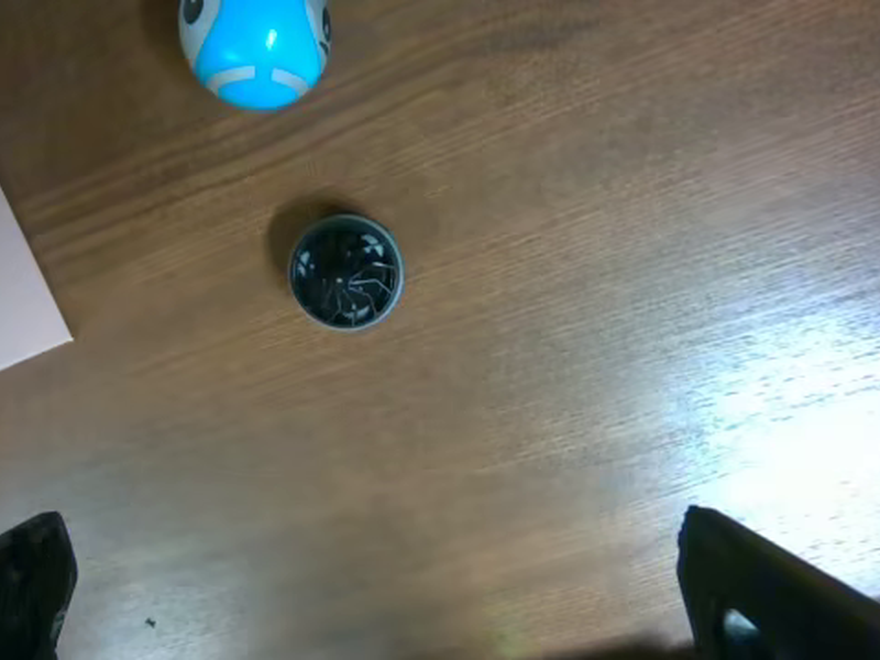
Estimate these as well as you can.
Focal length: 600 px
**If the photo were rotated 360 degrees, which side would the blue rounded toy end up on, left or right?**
left

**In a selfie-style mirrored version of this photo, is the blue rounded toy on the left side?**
no

